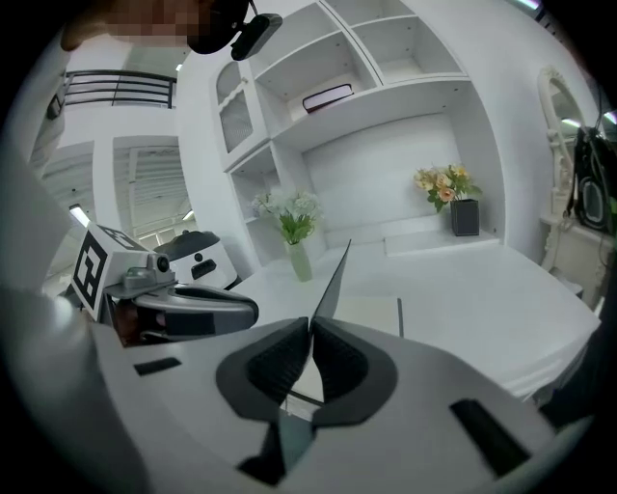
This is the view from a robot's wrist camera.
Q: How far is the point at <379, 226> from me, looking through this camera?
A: around 24.6 inches
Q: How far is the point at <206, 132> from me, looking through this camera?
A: around 34.5 inches
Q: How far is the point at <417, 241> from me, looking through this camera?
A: around 18.6 inches
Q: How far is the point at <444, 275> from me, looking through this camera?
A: around 10.9 inches
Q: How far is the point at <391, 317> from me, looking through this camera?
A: around 9.1 inches
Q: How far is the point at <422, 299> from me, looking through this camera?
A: around 9.6 inches
